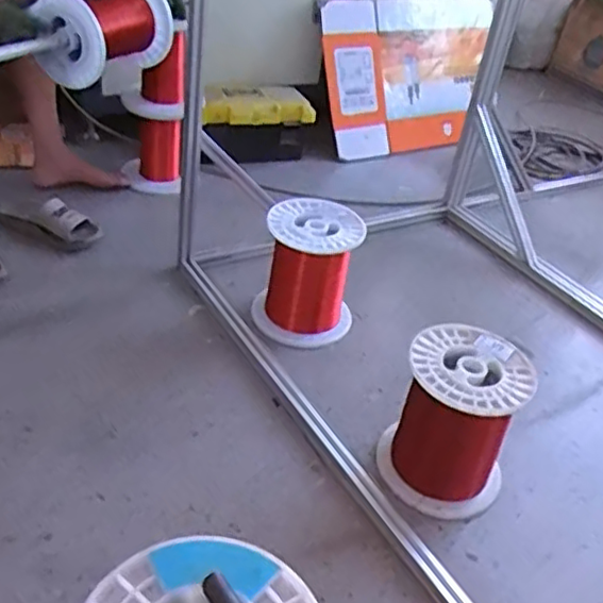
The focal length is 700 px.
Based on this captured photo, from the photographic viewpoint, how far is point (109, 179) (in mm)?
1926

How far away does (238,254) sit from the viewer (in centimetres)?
159.2

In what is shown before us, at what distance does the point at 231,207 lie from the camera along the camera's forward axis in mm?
1649

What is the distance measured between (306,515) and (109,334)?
523 millimetres

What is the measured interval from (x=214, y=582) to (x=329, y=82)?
1781 mm

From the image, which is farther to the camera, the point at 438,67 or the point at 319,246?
the point at 438,67

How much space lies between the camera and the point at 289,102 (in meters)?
2.004

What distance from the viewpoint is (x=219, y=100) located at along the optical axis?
6.463ft

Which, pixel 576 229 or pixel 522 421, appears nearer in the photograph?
pixel 522 421

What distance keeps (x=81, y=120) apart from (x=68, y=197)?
38.0 cm

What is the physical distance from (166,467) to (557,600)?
620 mm

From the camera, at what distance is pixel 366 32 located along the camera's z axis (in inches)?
82.96

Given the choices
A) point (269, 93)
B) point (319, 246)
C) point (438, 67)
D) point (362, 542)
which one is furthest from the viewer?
point (438, 67)

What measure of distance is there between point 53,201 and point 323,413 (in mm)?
848

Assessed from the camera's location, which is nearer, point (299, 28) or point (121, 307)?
point (121, 307)

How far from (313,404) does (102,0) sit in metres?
0.975

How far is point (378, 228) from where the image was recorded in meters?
1.822

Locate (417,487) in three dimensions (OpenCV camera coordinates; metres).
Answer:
(0.187, 0.299, 1.134)

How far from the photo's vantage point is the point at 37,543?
1015mm

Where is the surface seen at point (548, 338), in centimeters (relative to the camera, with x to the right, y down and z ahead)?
(54.7, 8.2, 154.3)

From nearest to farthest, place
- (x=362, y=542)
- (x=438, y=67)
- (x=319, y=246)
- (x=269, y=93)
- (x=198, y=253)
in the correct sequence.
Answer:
(x=362, y=542) → (x=319, y=246) → (x=198, y=253) → (x=269, y=93) → (x=438, y=67)

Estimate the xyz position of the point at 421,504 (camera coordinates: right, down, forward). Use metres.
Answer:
(0.193, 0.325, 1.130)

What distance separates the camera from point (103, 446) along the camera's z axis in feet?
3.705
